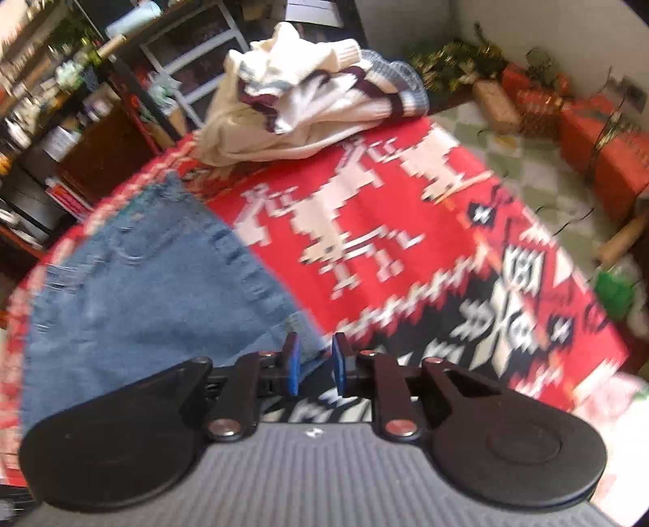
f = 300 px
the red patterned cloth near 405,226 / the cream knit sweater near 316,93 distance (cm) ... 14.8
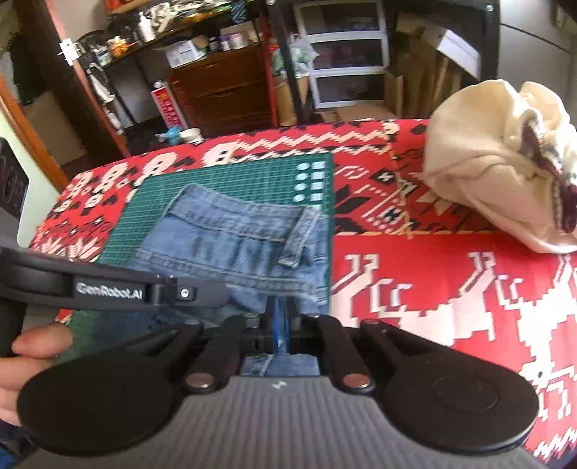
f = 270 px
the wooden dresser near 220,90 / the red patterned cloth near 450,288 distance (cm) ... 145.2
